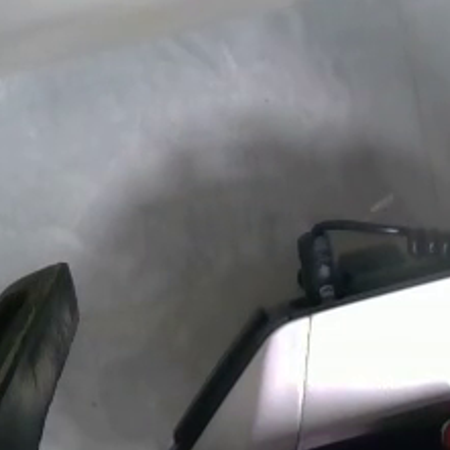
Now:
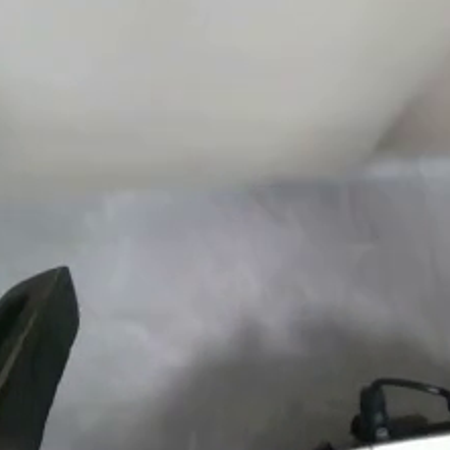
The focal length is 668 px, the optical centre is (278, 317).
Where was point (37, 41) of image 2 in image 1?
out of view
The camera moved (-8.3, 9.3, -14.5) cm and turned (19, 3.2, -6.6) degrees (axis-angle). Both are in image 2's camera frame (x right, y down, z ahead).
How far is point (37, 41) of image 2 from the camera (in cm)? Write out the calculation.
Match in image 1: out of view, so can't triangulate
Depth ~ 36.8 cm
